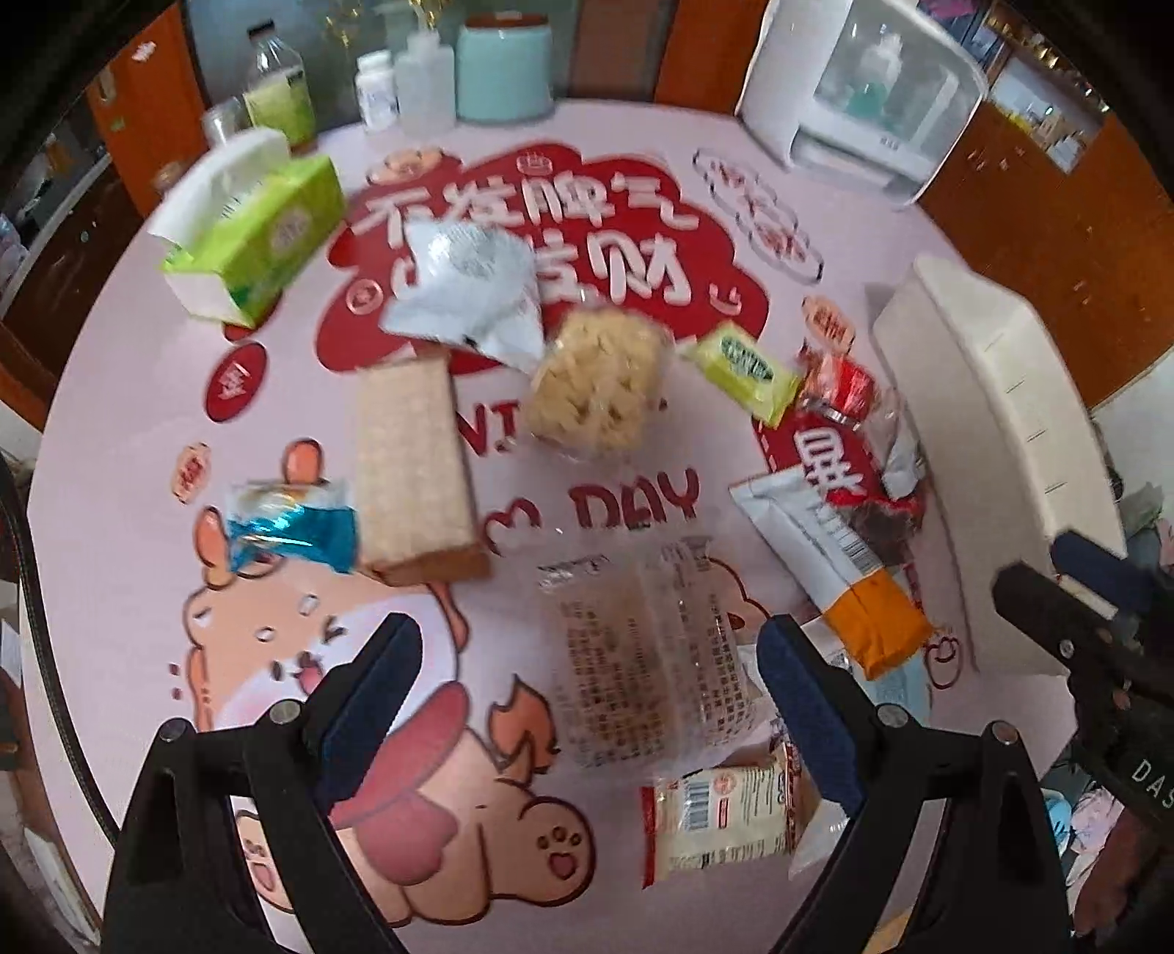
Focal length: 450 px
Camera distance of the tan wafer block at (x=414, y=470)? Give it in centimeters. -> 21.1 centimeters
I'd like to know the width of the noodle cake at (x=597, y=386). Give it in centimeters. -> 6.4 centimeters
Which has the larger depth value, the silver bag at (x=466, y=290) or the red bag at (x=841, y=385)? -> the red bag
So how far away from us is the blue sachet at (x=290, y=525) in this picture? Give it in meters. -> 0.184 meters
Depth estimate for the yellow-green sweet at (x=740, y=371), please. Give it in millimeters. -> 253 millimeters
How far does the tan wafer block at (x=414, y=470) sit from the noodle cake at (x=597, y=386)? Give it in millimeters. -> 100 millimeters
